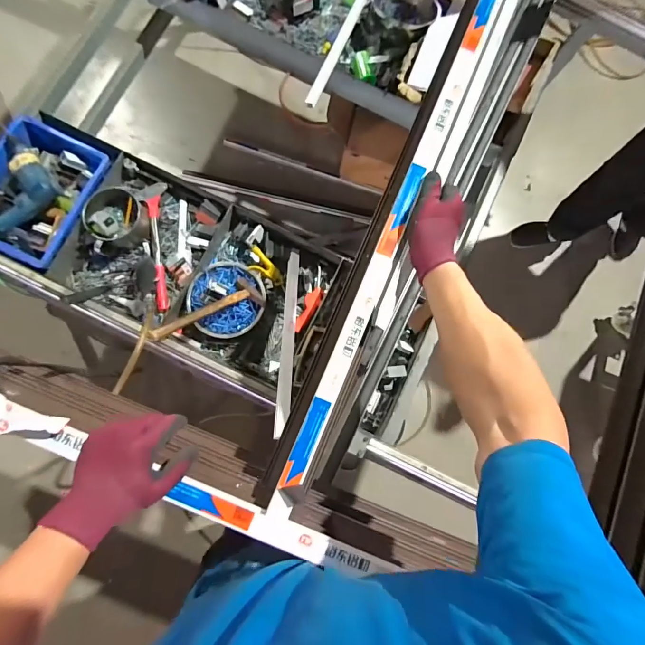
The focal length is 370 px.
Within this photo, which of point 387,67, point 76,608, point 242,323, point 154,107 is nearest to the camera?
point 242,323

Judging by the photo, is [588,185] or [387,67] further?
[588,185]

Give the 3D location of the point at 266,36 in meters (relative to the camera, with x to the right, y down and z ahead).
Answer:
(-0.174, -0.884, 1.152)

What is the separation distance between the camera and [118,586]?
1.357 metres

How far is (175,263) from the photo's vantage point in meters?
1.032

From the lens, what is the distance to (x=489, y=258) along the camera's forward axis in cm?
168.5

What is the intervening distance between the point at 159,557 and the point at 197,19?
188.3 centimetres

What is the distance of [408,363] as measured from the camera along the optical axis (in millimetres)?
1011

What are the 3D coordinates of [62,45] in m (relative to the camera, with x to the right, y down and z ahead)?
(-1.215, -1.295, 1.742)

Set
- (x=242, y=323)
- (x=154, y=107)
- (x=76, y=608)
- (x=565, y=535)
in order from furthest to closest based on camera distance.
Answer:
1. (x=154, y=107)
2. (x=76, y=608)
3. (x=242, y=323)
4. (x=565, y=535)

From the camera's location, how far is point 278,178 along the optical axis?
166.3 cm

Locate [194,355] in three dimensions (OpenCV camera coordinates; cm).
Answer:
(-29.1, 7.4, 84.7)

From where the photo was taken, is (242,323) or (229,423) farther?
(229,423)

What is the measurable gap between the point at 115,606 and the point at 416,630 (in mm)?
1565

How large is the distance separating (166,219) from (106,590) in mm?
1332

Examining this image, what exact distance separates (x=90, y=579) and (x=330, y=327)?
4.702 feet

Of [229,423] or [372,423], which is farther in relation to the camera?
[229,423]

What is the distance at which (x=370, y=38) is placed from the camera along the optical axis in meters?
1.174

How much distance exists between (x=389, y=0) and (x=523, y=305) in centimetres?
129.5

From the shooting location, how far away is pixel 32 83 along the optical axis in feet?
5.427

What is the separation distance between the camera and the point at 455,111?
0.585 m

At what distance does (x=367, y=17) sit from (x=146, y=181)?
84.7cm

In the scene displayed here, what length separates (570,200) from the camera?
1.442 m
